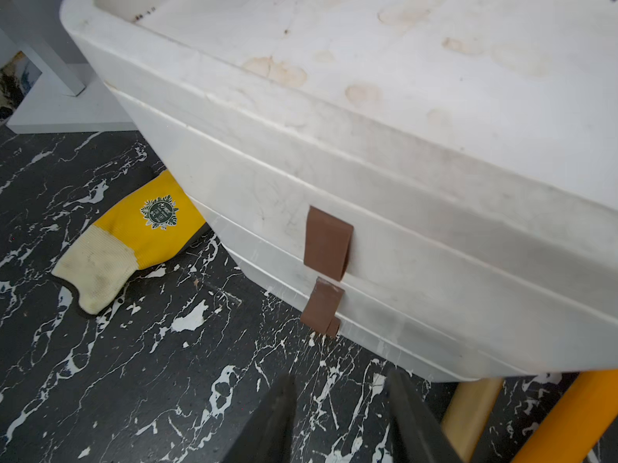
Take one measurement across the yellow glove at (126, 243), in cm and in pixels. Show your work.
True span ≈ 7.8 cm
Edges: (104, 214), (144, 268)
Span in pixels = sqrt((144 - 104)^2 + (268 - 214)^2) = 67 px
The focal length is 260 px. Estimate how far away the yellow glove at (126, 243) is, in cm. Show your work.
Distance from the camera = focal length * true span / span in pixels = 260 * 7.8 / 67 = 30.3 cm
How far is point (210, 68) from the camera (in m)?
0.089
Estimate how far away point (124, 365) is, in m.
0.273
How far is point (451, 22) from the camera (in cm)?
11.4
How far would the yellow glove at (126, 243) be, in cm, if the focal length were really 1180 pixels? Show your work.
Distance from the camera = focal length * true span / span in pixels = 1180 * 7.8 / 67 = 137.4 cm
